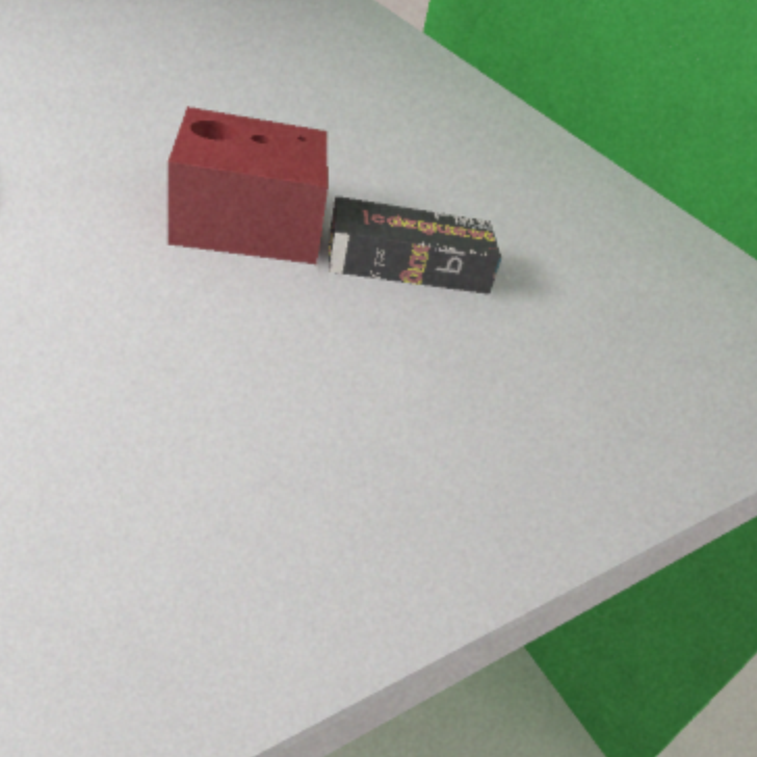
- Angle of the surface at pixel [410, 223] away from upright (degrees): 90
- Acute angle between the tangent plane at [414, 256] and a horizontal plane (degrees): 89
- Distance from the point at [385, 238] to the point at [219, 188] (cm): 9.7
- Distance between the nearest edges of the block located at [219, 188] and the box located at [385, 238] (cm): 0.7
